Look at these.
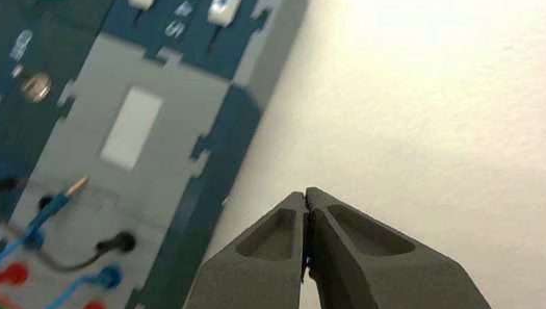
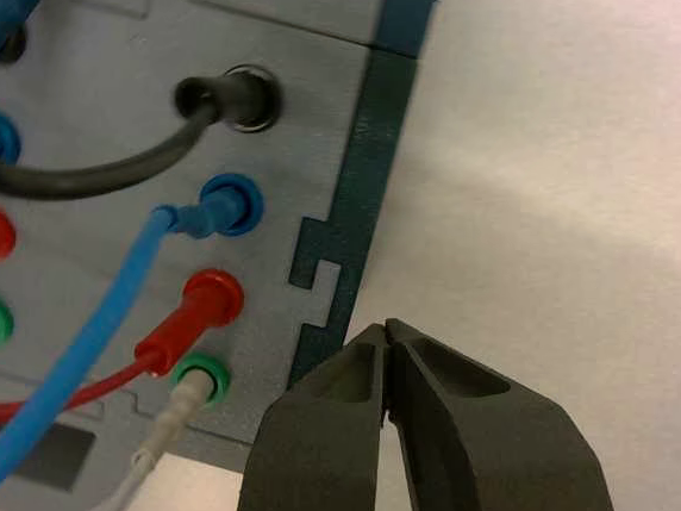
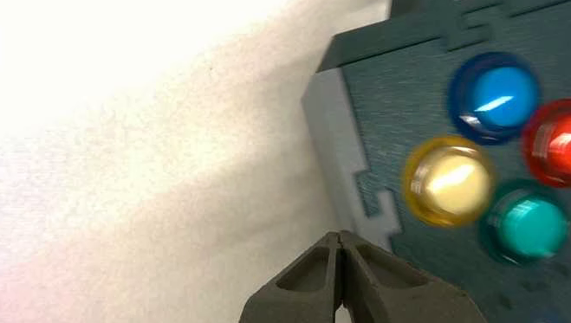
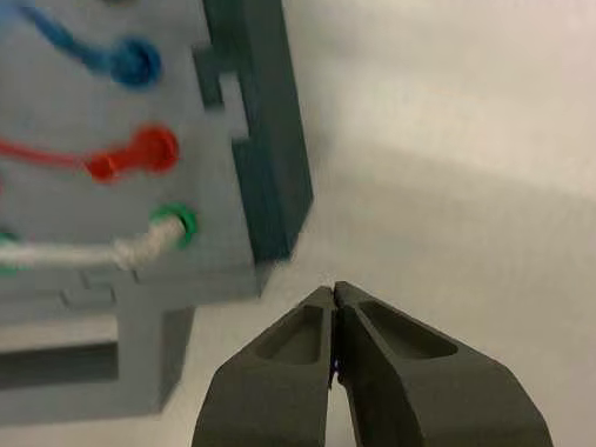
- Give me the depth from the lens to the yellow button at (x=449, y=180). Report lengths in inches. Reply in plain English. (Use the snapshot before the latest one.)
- The camera depth at the yellow button at (x=449, y=180) is 5.2 inches.
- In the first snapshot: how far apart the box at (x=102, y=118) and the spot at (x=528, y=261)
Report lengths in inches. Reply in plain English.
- The direct distance between the box at (x=102, y=118) and the spot at (x=528, y=261) works out to 12.2 inches.
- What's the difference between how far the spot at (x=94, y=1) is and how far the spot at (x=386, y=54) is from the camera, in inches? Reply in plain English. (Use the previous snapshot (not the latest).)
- The camera's distance to the spot at (x=94, y=1) is greater than its distance to the spot at (x=386, y=54) by 2.8 inches.
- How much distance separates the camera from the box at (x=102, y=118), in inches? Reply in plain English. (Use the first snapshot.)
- Measured from the camera, the box at (x=102, y=118) is 11.0 inches away.
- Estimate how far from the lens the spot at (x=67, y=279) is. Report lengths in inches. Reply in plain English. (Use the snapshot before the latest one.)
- The depth of the spot at (x=67, y=279) is 8.5 inches.
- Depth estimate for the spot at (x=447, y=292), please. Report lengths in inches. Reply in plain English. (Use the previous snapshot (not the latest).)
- From where the picture was taken, the spot at (x=447, y=292) is about 3.2 inches away.
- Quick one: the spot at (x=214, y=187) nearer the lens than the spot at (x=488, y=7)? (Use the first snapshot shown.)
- yes
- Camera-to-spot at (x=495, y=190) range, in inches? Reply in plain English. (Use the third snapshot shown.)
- Looking through the camera, the spot at (x=495, y=190) is about 5.3 inches away.
